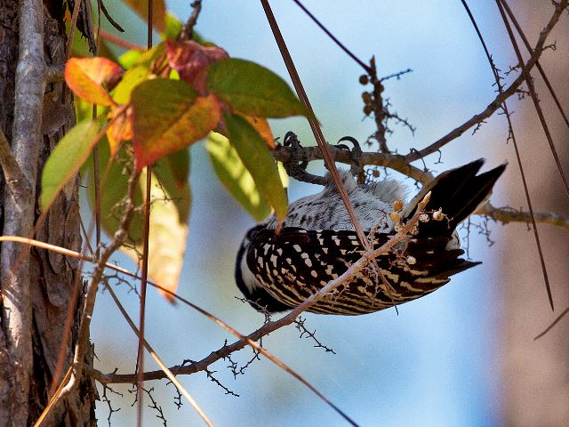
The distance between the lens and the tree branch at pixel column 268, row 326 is 57.8 cm.
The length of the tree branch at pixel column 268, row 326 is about 18.5 cm.
